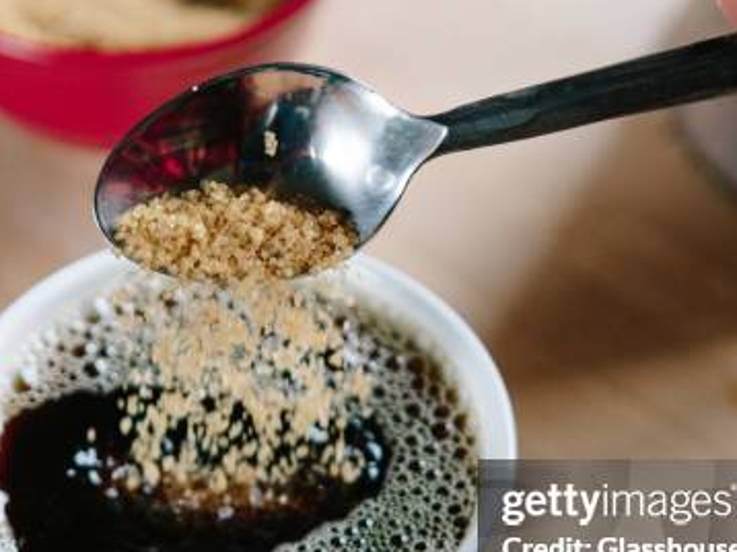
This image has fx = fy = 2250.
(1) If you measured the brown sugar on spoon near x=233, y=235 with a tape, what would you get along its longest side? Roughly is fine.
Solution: 36 mm
